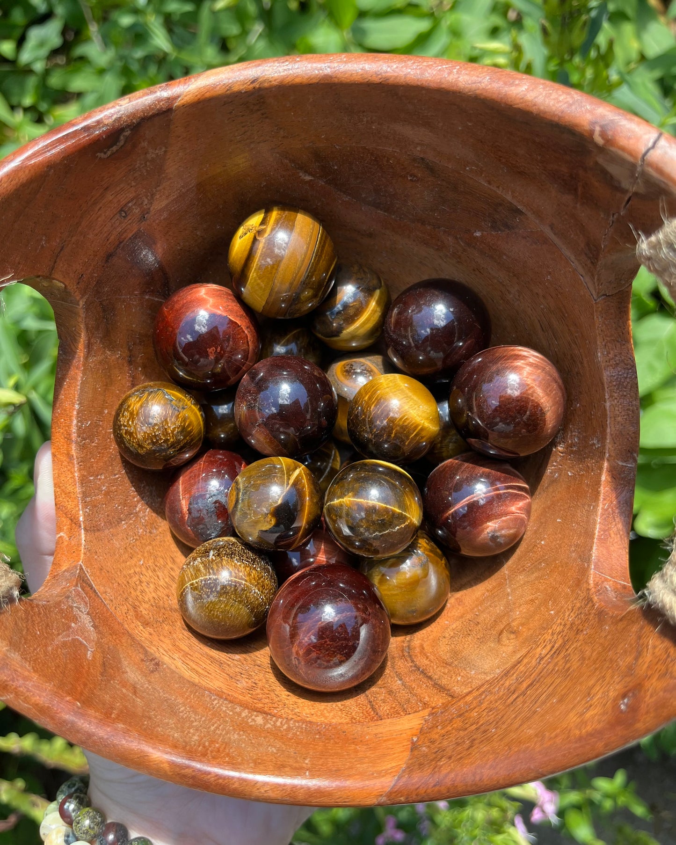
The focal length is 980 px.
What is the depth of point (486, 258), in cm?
32.9
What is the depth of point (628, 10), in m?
0.375
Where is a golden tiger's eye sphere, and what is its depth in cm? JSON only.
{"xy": [281, 262], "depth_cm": 31.9}
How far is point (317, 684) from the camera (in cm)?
30.1
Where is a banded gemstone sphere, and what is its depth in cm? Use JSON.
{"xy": [328, 628], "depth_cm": 29.5}
